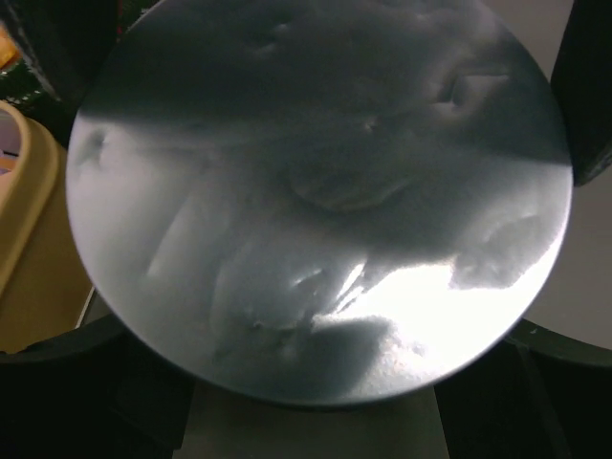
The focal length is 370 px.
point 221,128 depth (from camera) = 63mm.
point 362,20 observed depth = 68mm.
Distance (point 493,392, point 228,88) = 73mm.
